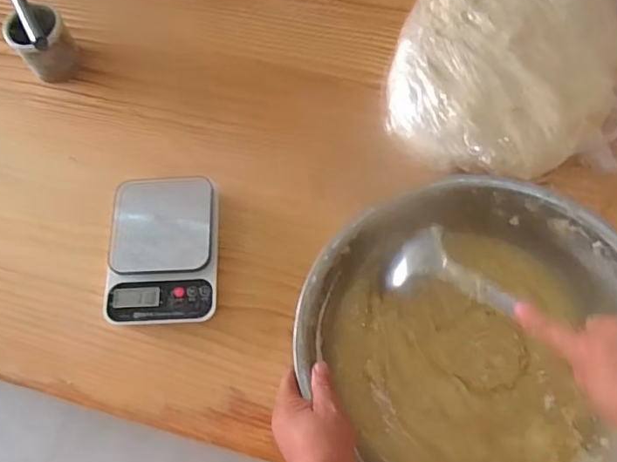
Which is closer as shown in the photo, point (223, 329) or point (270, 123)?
point (223, 329)

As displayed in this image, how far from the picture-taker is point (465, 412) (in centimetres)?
53.0

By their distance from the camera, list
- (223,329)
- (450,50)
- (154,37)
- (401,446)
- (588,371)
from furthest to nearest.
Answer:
(154,37) > (450,50) > (223,329) > (401,446) > (588,371)

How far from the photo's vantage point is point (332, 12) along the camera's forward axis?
2.476ft

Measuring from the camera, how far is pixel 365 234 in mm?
545

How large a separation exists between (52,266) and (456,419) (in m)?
0.474

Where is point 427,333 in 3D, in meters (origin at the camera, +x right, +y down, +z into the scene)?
(0.120, 0.105, 0.557)

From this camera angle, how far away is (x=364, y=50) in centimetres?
72.3

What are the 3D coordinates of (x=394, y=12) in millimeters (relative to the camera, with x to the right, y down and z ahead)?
(114, -297, 747)

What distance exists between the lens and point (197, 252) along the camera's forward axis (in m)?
0.579

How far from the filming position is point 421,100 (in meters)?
0.643

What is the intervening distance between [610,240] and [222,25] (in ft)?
1.793

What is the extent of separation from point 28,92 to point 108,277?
29.5 cm

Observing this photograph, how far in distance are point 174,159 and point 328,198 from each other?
0.663ft

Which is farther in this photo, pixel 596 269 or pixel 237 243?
pixel 237 243

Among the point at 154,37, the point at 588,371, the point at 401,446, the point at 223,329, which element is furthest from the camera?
the point at 154,37

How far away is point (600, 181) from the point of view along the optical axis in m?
0.643

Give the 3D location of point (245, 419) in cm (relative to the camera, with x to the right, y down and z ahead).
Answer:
(-6.6, 19.4, 54.6)

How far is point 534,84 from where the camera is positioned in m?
0.632

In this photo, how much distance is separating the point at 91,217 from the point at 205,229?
0.521 feet

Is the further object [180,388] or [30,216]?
[30,216]

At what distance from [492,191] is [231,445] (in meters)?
0.368

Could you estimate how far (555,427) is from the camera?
0.534 m
